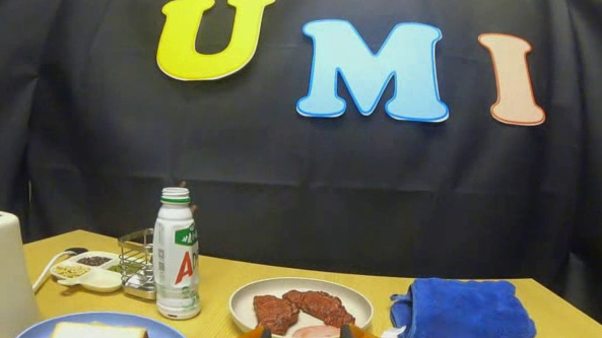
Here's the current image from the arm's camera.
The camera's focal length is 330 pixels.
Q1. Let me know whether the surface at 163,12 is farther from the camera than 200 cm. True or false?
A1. False.

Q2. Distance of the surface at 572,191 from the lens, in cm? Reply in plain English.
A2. The camera sees the surface at 572,191 at a depth of 64.1 cm.

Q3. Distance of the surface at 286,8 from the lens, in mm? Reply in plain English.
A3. Along the camera's viewing axis, the surface at 286,8 is 755 mm out.

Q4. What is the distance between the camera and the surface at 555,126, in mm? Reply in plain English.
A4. Relative to the camera, the surface at 555,126 sits at a depth of 651 mm.

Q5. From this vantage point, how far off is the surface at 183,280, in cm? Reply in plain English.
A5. The surface at 183,280 has a depth from the camera of 39.8 cm.

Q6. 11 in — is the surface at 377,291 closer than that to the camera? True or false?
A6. False.

